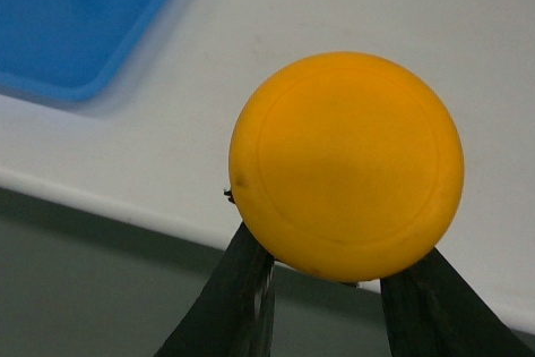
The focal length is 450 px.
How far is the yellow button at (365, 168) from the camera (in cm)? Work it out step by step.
True span ≈ 3.7 cm
Edges: (230, 149), (461, 183)
Span in pixels = √((461 − 230)² + (183 − 149)²) = 233 px
Depth = focal length × true span / span in pixels = 450 × 3.7 / 233 = 7.1 cm
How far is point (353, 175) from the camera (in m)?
0.069
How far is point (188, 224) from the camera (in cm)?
36.1
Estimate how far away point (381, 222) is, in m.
0.067
